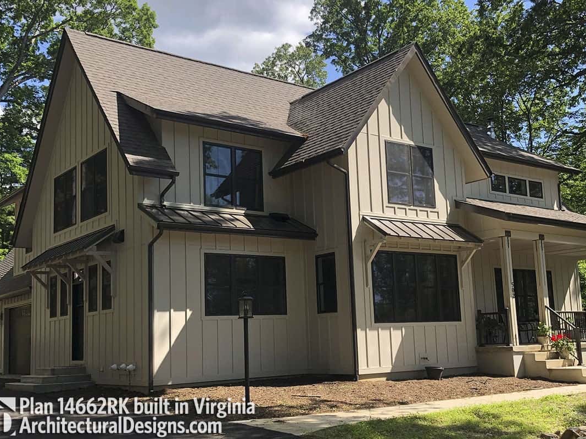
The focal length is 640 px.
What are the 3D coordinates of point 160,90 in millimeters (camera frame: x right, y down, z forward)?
(-3268, -3181, 15862)

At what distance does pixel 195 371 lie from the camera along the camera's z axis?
12.9 m

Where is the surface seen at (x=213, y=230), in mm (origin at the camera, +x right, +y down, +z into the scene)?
(-1631, 232, 13232)

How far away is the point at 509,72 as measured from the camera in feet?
79.2

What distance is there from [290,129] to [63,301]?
7.24m

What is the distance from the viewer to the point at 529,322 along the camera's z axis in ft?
57.7

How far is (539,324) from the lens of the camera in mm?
15565

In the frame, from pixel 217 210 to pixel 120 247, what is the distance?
2.24 meters

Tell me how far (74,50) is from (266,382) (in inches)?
366

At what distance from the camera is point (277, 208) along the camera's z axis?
15.4 metres

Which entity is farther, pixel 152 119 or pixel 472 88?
pixel 472 88

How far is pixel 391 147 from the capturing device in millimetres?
15135

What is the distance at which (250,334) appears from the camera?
544 inches

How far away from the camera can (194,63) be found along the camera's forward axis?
18.5m

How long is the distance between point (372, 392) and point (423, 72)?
314 inches

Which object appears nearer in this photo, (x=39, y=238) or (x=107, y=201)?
(x=107, y=201)

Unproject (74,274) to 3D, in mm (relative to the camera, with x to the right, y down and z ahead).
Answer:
(-5360, 1354, 15788)

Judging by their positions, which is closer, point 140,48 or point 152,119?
point 152,119

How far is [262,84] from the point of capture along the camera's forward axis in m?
19.6

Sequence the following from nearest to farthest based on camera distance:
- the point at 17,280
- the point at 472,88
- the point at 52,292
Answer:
the point at 52,292, the point at 17,280, the point at 472,88

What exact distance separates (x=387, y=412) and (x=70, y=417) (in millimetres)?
4811

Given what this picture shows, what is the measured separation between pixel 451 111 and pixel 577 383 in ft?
22.8

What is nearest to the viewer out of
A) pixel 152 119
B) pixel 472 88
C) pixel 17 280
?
pixel 152 119
